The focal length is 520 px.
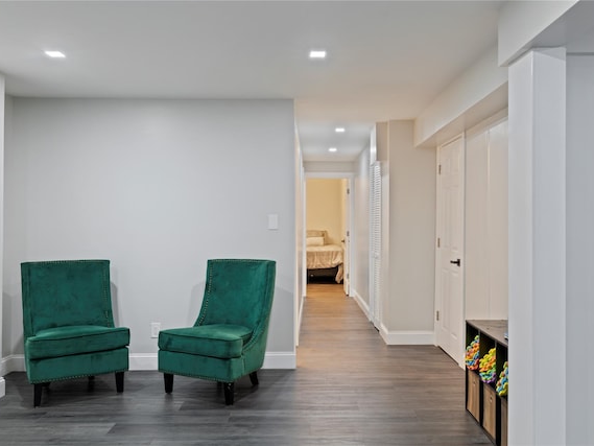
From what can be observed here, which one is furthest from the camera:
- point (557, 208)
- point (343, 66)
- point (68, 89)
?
point (68, 89)

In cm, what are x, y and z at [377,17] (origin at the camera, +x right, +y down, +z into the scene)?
(42, -107, 269)

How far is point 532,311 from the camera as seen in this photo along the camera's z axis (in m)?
2.25

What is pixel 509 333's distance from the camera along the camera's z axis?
247 cm

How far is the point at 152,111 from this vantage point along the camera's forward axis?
4528 millimetres

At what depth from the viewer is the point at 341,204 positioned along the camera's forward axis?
1149 centimetres

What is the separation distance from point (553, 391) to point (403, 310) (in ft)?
10.2

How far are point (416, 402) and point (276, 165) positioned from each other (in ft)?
7.28

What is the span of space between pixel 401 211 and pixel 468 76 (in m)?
1.96

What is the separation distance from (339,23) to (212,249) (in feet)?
7.81

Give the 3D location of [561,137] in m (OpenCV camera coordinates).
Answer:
(1.15, -0.37, 2.23)

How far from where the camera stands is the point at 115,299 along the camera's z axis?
4503 mm

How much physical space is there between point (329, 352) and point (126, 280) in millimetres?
2023

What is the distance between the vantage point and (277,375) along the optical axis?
4282 mm

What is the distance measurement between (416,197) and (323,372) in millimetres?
2066

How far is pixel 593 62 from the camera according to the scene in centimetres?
233

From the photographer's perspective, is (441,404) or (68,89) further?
(68,89)

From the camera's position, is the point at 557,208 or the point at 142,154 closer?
the point at 557,208

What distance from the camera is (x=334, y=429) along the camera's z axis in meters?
3.11

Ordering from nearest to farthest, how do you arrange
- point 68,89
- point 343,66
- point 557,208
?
point 557,208 < point 343,66 < point 68,89

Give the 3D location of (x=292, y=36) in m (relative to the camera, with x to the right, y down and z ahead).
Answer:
(-0.02, -1.07, 2.98)

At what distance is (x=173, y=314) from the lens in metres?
4.52

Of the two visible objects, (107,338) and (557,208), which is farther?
(107,338)
